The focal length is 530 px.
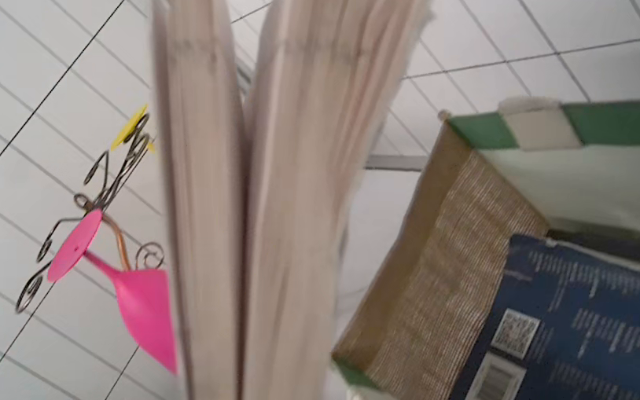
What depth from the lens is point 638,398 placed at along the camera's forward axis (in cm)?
32.1

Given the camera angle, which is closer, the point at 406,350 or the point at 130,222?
the point at 406,350

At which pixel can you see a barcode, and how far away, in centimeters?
(495, 389), 37.6 centimeters

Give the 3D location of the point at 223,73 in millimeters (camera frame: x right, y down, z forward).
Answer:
(-12, -14, 60)

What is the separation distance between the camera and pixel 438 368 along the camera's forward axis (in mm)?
392

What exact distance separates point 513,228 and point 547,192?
40 millimetres

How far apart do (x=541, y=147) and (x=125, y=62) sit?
66.0 centimetres

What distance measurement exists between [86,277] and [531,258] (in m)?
0.643

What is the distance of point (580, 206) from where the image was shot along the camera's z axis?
1.262ft

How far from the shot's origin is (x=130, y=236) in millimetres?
826

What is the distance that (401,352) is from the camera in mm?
372

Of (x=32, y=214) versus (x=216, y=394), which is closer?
(x=216, y=394)

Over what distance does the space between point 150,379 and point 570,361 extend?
0.688m

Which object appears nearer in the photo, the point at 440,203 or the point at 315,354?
the point at 315,354

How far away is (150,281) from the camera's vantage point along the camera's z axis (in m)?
0.525

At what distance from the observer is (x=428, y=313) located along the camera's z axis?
0.384 m

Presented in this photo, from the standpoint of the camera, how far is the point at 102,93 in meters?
0.781

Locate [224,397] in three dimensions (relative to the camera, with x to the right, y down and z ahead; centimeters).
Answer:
(-1.2, 2.1, 6.3)
